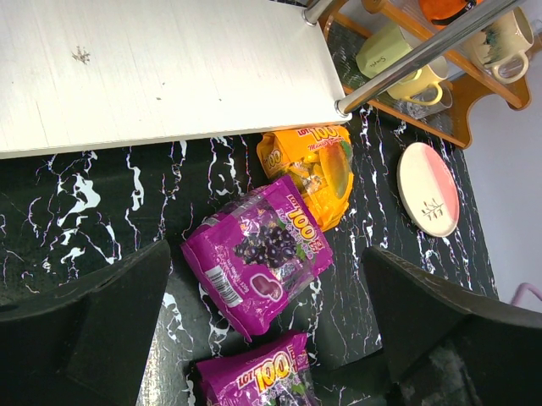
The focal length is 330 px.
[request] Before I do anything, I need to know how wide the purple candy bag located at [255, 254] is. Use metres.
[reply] About 0.158 meters.
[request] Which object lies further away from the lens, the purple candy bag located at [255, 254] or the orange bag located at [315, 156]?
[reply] The orange bag.
